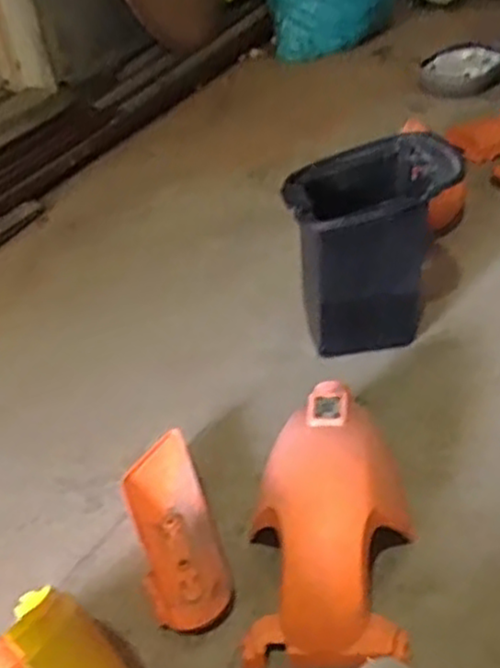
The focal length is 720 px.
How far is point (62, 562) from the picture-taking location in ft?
3.56

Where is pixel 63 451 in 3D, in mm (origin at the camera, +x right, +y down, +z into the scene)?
(-317, 205, 1281)

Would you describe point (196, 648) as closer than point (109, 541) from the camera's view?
Yes

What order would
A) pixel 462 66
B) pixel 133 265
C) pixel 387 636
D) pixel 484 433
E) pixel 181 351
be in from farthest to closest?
pixel 462 66 > pixel 133 265 > pixel 181 351 > pixel 484 433 > pixel 387 636

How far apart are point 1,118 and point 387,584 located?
6.245ft

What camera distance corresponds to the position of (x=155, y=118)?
2381 mm

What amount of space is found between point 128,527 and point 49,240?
0.97 metres

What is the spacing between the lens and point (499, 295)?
4.925 ft

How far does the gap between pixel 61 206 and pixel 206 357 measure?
739 millimetres

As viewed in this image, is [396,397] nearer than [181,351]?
Yes

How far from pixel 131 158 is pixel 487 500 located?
1.53 metres

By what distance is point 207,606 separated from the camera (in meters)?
0.96

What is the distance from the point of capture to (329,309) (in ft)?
4.17

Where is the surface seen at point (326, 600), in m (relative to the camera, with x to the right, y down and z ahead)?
(0.093, 0.321, 0.847)

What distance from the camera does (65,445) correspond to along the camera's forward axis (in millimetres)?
1297

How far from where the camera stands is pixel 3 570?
108.3cm

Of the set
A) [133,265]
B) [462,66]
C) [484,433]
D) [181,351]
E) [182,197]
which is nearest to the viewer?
[484,433]

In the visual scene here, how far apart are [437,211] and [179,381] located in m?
0.72

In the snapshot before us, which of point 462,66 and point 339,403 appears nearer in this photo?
point 339,403

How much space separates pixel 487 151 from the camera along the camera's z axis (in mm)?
2135

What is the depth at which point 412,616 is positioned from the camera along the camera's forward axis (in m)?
0.92

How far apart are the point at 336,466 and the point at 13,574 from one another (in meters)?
0.51

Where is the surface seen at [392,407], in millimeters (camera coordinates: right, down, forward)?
(253, 130, 1257)
